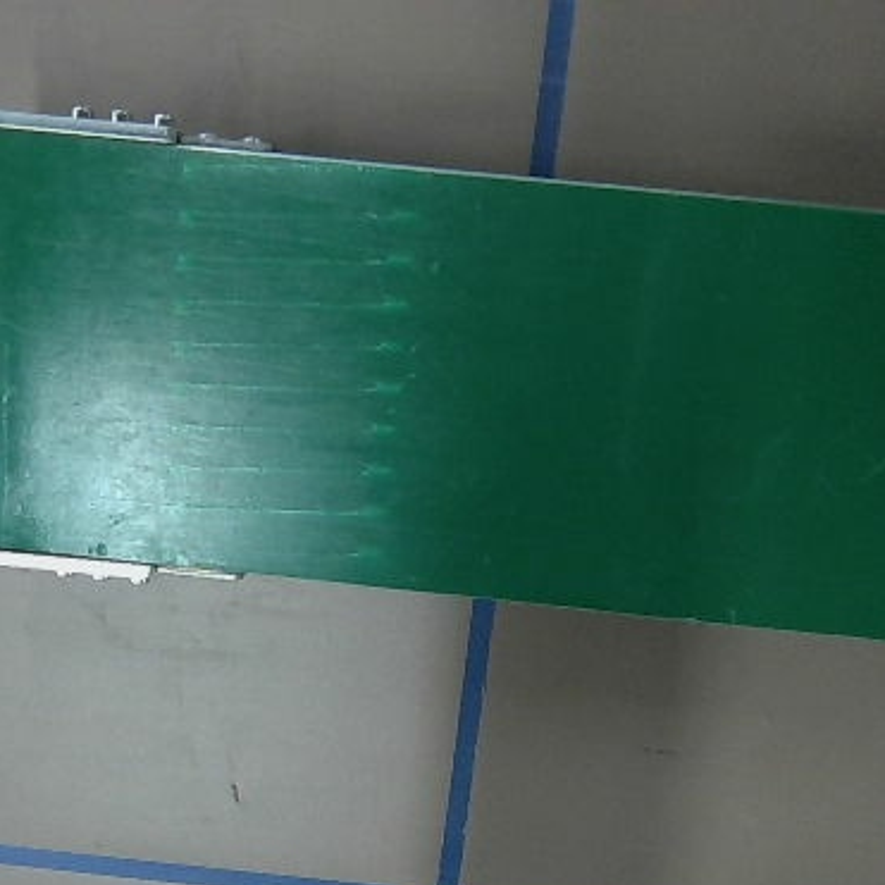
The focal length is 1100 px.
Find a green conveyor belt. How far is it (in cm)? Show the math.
Position in the image: (654, 404)
Edges: (508, 597), (549, 182)
Size in the image = sqrt((549 - 508)^2 + (597 - 182)^2) = 417 px
Physical size: about 14.6 cm
Distance = focal length * physical size / size in the image = 1100 * 14.6 / 417 = 38.5 cm
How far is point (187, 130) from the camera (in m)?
0.444
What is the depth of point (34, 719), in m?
0.508
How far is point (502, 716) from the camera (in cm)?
49.6
